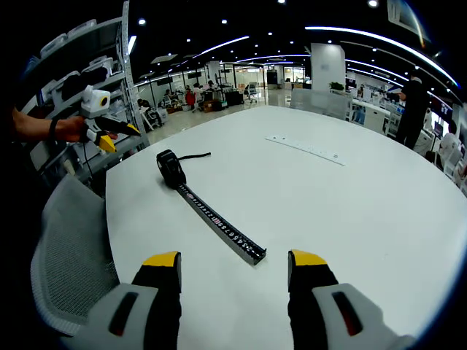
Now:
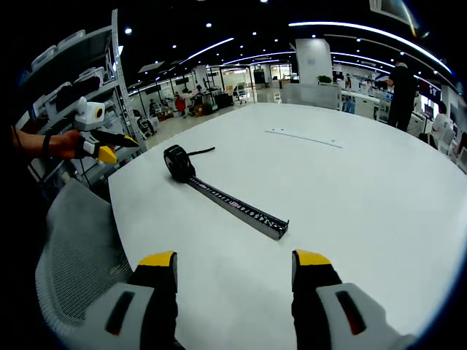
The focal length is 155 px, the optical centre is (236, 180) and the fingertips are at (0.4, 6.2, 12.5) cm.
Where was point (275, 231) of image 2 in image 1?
[251, 257]
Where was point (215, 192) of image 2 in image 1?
[201, 204]
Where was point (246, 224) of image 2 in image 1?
[225, 243]
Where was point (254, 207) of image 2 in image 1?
[234, 227]
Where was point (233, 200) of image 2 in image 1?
[216, 216]
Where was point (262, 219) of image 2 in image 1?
[240, 242]
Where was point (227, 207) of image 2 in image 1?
[209, 223]
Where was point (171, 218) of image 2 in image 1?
[157, 225]
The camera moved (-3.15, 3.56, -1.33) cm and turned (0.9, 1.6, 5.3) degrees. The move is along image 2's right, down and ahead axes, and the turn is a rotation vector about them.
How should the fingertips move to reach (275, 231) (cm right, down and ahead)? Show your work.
Same point in image 1: (251, 257)
Lens distortion: too large to triangulate
Depth by eye ~ 21.1 cm
Right of the camera ~ 5.8 cm
Down from the camera ~ 7.4 cm
From the fingertips = (right, down, depth) - fingertips = (5.8, 7.4, 21.1) - (0.4, 6.2, 12.5) = (5.4, 1.2, 8.6) cm
If I closed now, would that point be between the fingertips? no
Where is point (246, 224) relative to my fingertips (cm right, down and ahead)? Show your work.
Same point in image 1: (225, 243)
Lens distortion: too large to triangulate
Depth by eye ~ 24.8 cm
Right of the camera ~ 1.7 cm
Down from the camera ~ 7.3 cm
From the fingertips = (right, down, depth) - fingertips = (1.7, 7.3, 24.8) - (0.4, 6.2, 12.5) = (1.3, 1.1, 12.3) cm
If I closed now, would that point be between the fingertips? no
